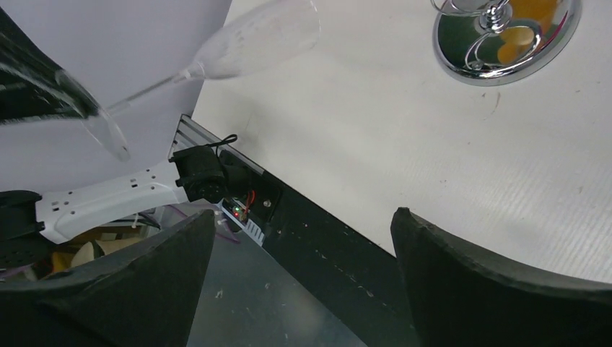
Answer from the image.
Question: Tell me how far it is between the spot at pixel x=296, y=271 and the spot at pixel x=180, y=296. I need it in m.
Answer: Around 0.434 m.

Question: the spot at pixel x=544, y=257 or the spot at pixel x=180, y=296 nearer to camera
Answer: The spot at pixel x=180, y=296.

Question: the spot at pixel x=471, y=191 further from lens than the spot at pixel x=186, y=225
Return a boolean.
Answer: True

